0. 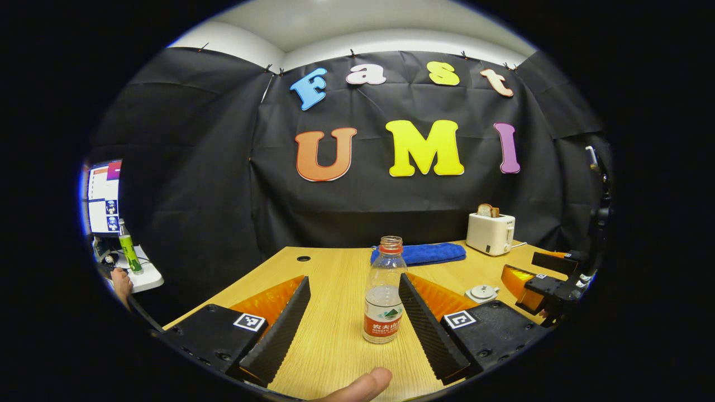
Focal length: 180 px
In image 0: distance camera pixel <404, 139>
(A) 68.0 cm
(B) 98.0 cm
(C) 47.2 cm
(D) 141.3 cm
A
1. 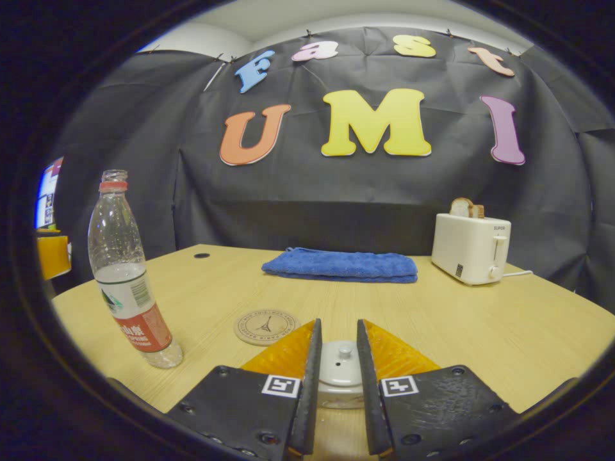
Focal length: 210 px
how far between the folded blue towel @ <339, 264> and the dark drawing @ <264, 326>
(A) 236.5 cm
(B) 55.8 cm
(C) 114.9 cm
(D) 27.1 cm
D
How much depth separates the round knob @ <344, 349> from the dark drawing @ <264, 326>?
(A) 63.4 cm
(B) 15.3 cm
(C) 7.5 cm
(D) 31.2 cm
B
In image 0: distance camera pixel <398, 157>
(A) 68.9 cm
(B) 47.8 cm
A
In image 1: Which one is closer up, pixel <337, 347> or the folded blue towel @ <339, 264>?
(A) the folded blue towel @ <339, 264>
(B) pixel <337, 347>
B
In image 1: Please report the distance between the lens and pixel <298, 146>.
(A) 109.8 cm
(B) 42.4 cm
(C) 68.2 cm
C
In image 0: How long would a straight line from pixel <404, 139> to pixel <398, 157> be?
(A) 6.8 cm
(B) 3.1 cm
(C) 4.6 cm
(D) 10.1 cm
D
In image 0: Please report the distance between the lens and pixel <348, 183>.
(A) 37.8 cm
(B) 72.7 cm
B
